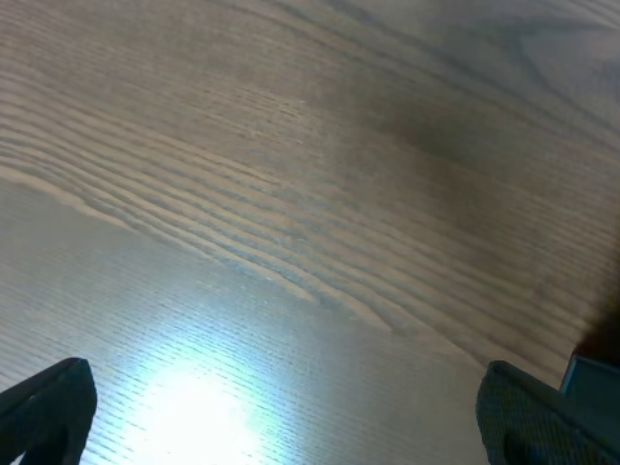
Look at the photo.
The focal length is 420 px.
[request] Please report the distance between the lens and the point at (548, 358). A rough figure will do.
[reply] Relative to the camera, the point at (548, 358) sits at a depth of 13 inches.
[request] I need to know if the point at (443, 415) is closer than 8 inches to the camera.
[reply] No.
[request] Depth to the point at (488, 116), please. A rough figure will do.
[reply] The range from the camera to the point at (488, 116) is 13 inches.
